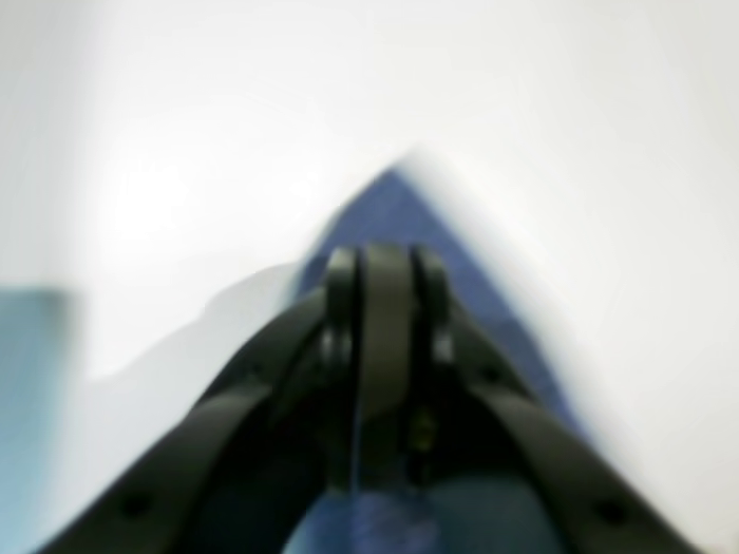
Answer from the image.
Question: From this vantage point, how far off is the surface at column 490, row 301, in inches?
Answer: 5.9 in.

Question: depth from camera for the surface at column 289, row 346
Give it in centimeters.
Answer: 9.0 cm.

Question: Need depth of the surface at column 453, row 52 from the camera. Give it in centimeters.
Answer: 15.5 cm.

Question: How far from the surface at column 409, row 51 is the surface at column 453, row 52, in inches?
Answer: 0.5 in.

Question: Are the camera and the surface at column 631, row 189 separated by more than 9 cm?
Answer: Yes.

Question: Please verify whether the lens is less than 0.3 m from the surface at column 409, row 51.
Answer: Yes.

